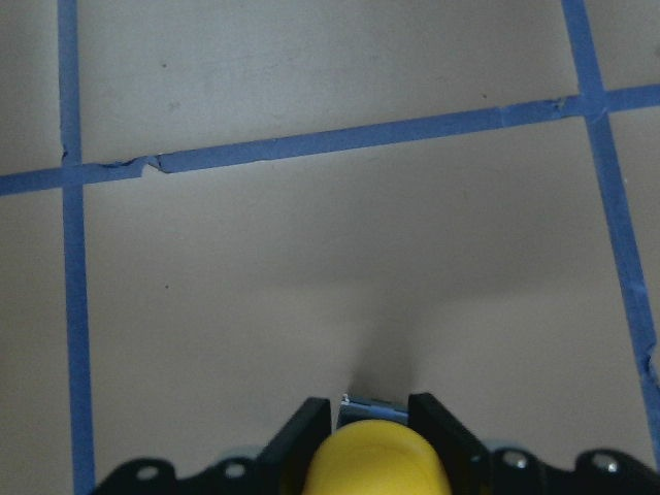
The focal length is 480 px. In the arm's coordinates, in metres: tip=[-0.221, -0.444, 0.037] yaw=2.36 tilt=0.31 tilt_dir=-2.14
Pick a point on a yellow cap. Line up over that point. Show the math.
Yellow cap: pixel (374, 456)
Where the gripper would land: (368, 406)
Gap right in the image ≈ 0.002 m
Gap up in the image ≈ -0.002 m
Image right, in the arm's axes = (cos(yaw), sin(yaw)) = (cos(2.36), sin(2.36)) = (-0.710, 0.704)
Image up, in the arm's axes = (-sin(yaw), cos(yaw)) = (-0.704, -0.710)
Move = gap right × image right + gap up × image up = 0.002 × (-0.710, 0.704) + (-0.002) × (-0.704, -0.710) = (0.000, 0.003) m
New position = tip + move = (-0.221, -0.444) + (0.000, 0.003) = (-0.221, -0.441) m
Distance to move = √(0.000² + 0.003²) = 0.003 m
Already lined up (within 0.02 m)? 0.003 < 0.02, so yes
